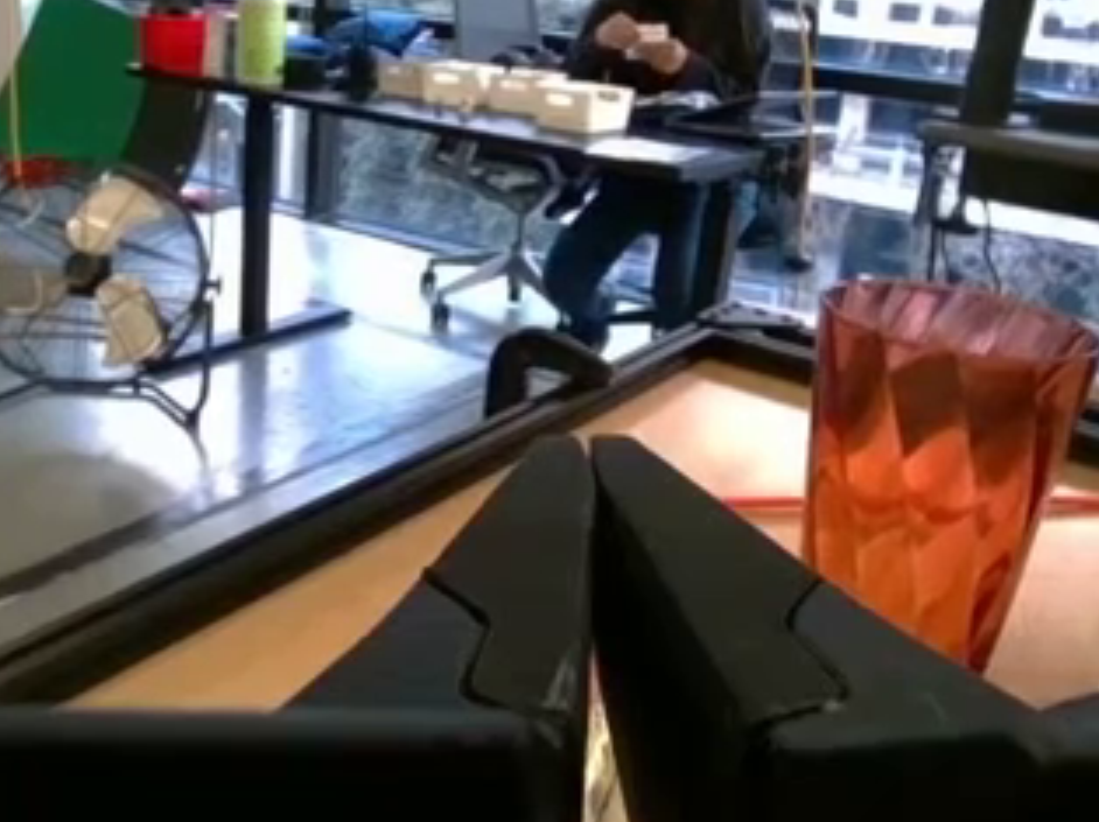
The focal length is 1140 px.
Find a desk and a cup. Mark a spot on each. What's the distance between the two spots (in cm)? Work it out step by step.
Desk: pixel (624, 148), depth: about 226.7 cm
Cup: pixel (946, 498), depth: about 36.8 cm
Offset across the image: about 39.7 cm
Depth offset = 226.7 - 36.8 = 189.9 cm
Straight-line distance = sqrt(offset across the image^2 + depth offset^2) = sqrt(39.7^2 + 189.9^2) = 194.0 cm
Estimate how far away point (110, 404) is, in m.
2.819
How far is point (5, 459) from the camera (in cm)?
248.3
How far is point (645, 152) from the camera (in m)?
2.234
